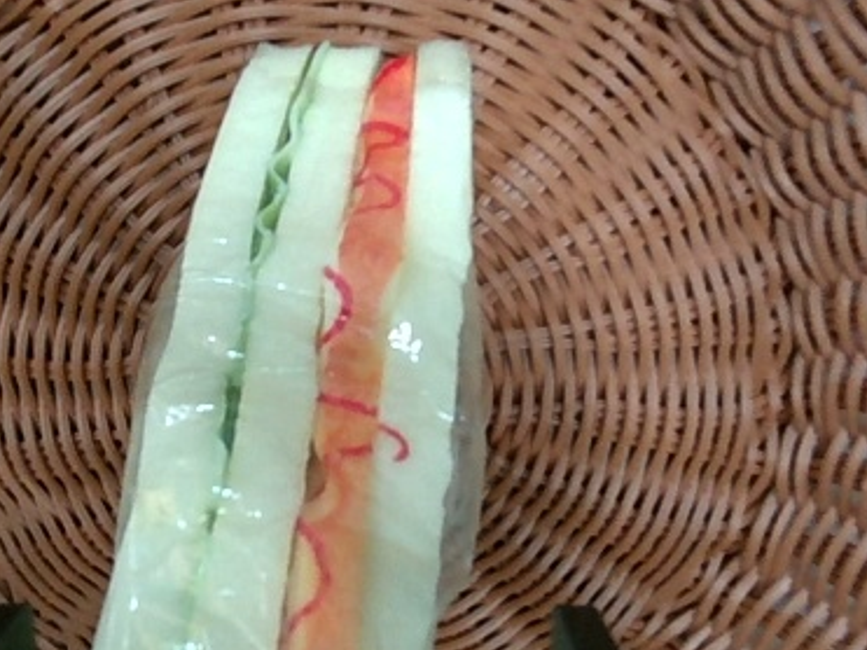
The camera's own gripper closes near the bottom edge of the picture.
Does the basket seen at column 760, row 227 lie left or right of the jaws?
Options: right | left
right
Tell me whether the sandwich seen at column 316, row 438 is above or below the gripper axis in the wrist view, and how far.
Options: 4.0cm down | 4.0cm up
4.0cm up
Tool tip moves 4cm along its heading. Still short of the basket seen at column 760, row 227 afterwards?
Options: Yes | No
Yes
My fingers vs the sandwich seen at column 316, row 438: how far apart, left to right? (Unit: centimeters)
0.4cm to the right
